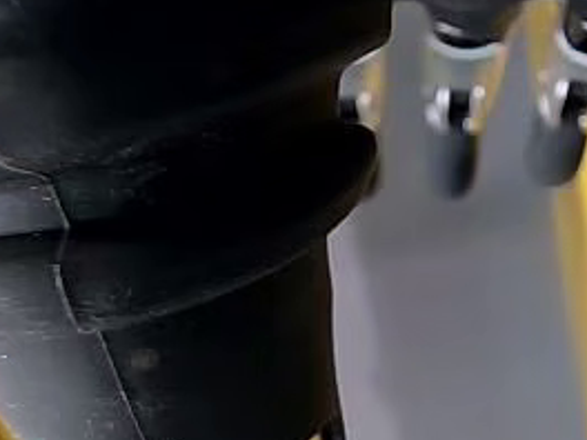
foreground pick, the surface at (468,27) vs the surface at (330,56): The surface at (330,56)
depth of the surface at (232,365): 0.074m
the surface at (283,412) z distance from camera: 0.080m
